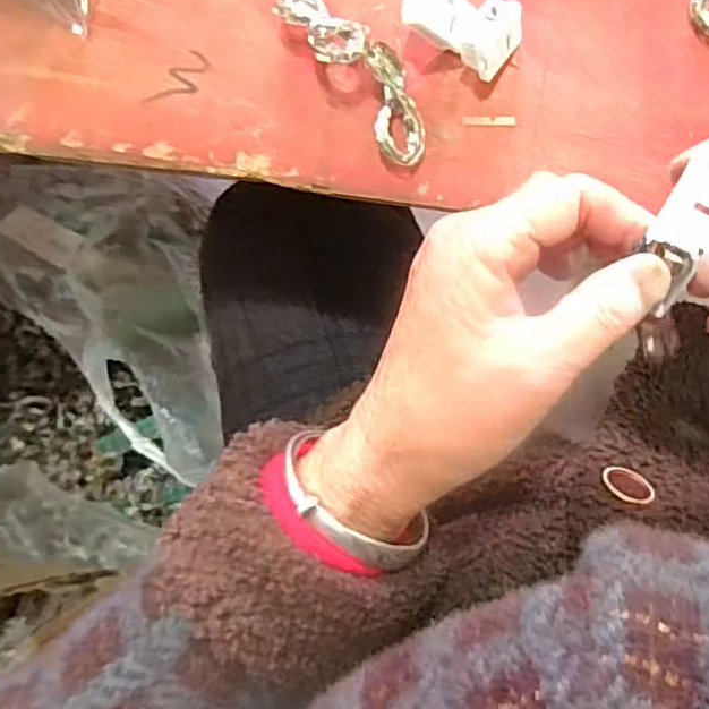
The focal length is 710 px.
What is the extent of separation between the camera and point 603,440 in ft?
1.025

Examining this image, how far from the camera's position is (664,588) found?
0.164 metres

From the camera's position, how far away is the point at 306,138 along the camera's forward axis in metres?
0.303

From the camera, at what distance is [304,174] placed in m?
0.303

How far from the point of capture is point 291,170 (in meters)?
0.304

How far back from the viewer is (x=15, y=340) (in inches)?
31.34

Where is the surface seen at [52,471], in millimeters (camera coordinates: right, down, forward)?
(-249, 99, 726)

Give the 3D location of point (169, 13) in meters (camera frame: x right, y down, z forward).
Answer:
(-0.072, -0.145, 0.318)

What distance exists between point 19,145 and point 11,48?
4.2 centimetres

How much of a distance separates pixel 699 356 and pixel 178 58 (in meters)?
0.300

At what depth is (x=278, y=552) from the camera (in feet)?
0.736

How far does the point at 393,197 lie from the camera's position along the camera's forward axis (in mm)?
295

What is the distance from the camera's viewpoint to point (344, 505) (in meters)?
0.225

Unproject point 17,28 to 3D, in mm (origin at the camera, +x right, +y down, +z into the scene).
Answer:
(-133, -138, 333)

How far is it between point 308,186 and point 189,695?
186 mm

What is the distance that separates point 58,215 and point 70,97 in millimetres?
390

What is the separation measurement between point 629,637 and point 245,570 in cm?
11.7
